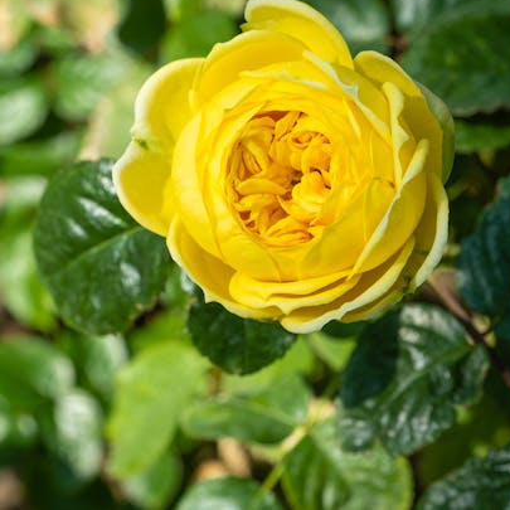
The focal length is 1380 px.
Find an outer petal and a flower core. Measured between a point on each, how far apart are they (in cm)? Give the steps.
Outer petal: at (155, 145), depth: about 31.2 cm
Flower core: at (281, 178), depth: about 30.9 cm
Offset across the image: about 3.0 cm
Depth offset = 31.2 - 30.9 = 0.3 cm
Distance = sqrt(offset across the image^2 + depth offset^2) = sqrt(3.0^2 + 0.3^2) = 3.0 cm
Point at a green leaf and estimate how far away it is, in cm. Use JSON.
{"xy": [495, 63], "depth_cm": 42.2}
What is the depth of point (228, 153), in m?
0.30
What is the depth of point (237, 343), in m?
0.34
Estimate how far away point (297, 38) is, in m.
0.31
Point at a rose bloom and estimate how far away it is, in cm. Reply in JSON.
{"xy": [292, 170], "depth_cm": 31.0}
